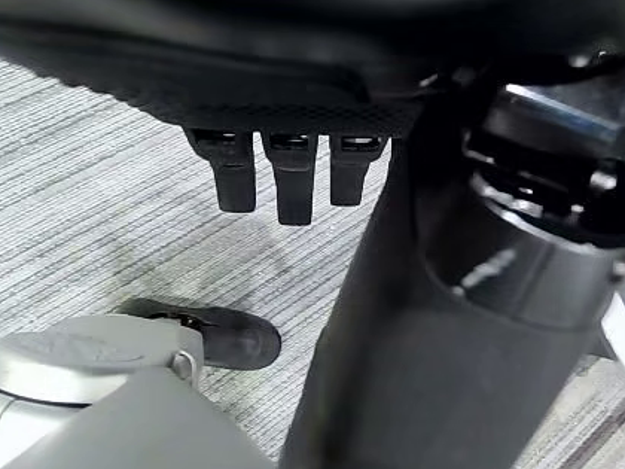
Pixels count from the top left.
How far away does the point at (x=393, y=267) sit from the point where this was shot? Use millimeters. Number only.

65

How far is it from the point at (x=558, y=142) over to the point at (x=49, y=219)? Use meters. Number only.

0.60

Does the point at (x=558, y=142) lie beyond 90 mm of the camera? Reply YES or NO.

NO

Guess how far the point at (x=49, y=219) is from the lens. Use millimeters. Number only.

553

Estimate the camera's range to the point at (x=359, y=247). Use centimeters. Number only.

8

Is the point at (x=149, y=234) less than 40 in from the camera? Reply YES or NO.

YES

